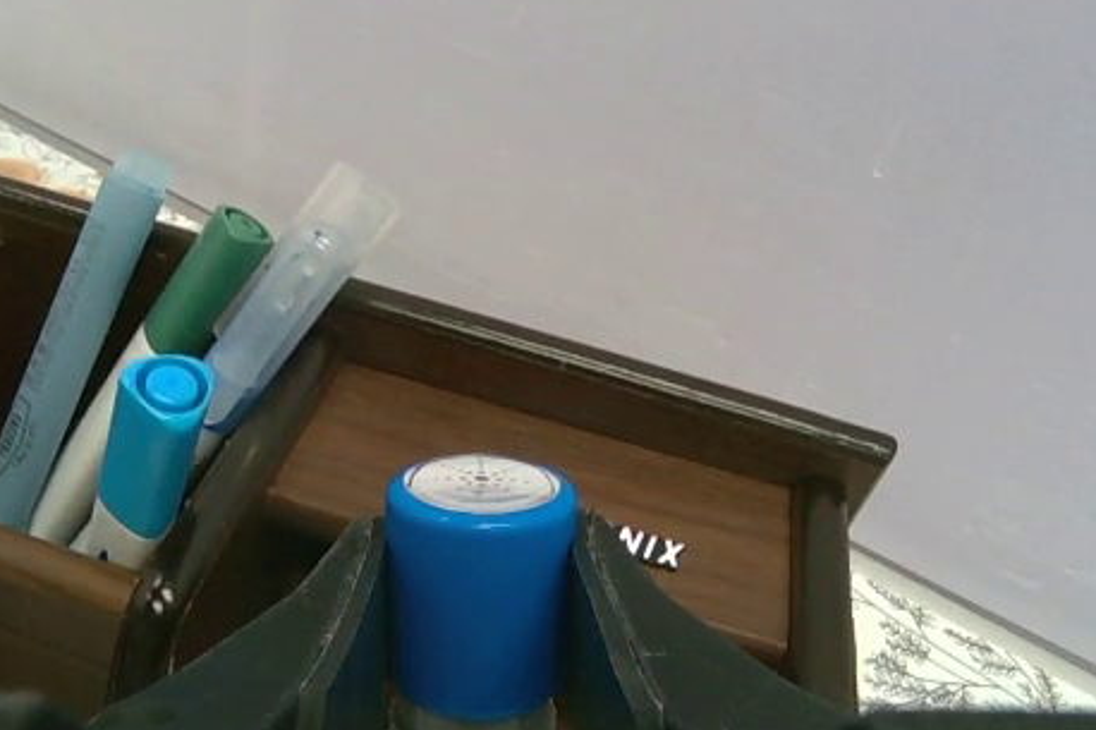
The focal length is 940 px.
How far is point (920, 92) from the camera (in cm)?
31.2
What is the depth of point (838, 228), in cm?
34.7
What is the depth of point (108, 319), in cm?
18.6
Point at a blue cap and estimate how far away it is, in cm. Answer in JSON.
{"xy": [163, 388], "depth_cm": 12.7}
